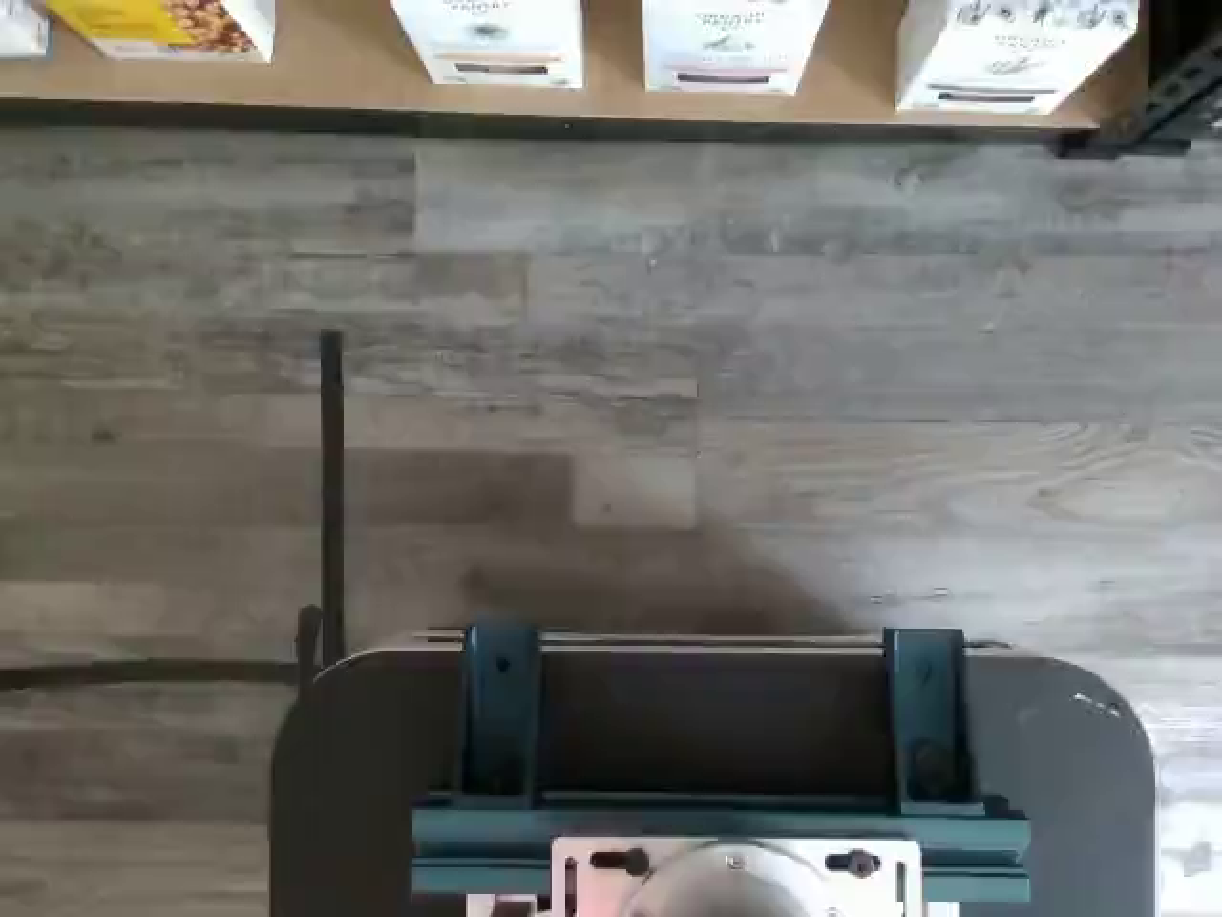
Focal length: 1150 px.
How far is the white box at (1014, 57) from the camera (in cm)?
84.3
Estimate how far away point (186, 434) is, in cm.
100.7
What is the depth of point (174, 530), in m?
1.008
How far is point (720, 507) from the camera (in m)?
0.994
